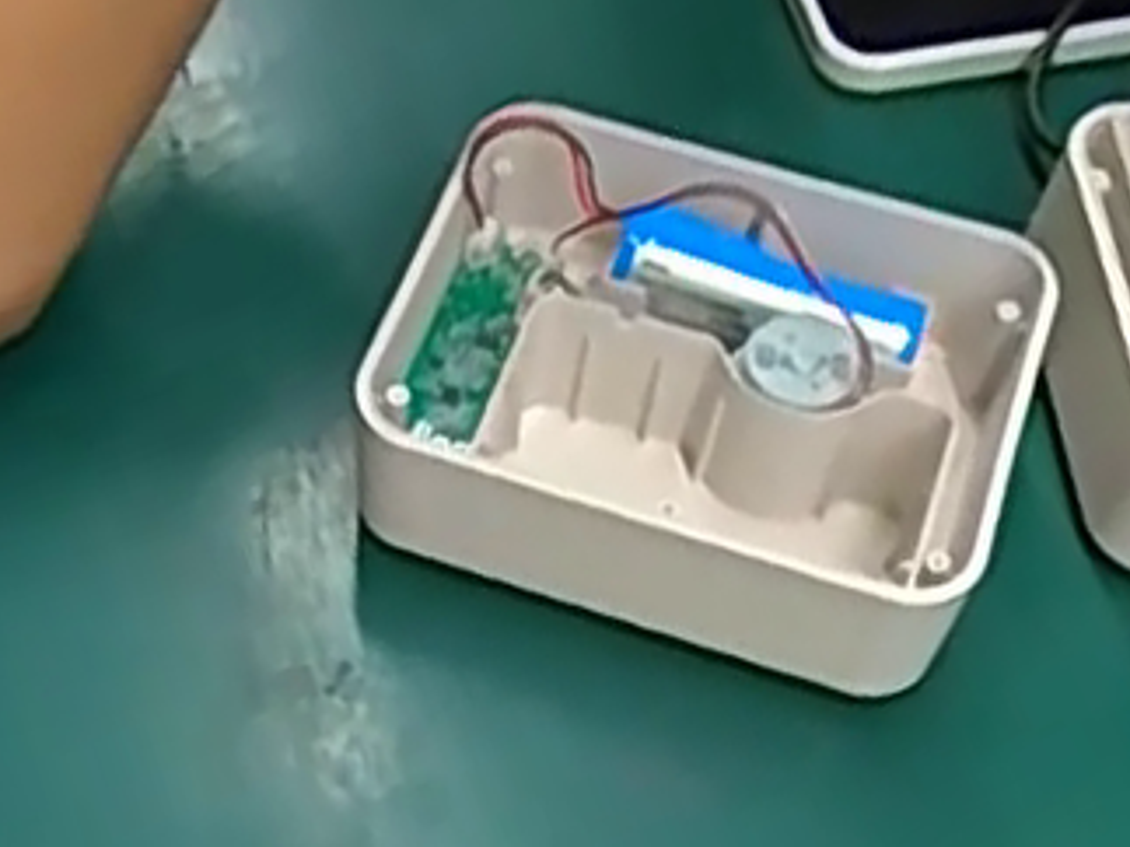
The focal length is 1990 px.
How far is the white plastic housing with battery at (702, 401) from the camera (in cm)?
42.1
